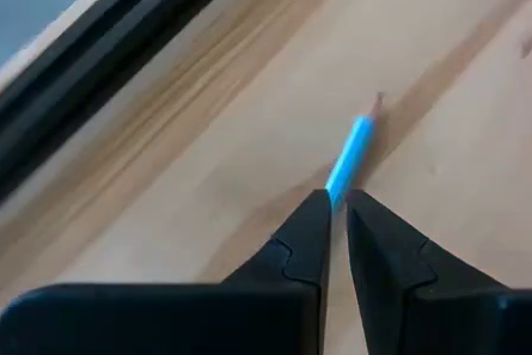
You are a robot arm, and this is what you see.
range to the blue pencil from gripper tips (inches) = 1.2
